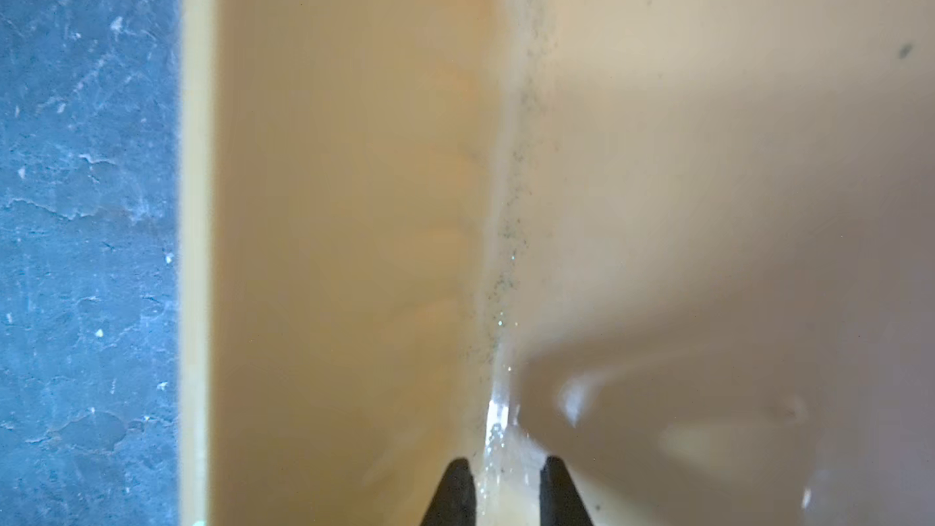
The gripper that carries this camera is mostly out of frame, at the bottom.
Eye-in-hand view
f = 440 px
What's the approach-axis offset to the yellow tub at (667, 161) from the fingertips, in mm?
29 mm.

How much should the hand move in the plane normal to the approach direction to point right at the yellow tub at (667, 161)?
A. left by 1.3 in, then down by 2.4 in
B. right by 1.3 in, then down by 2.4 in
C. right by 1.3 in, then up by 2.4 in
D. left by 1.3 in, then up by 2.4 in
C.

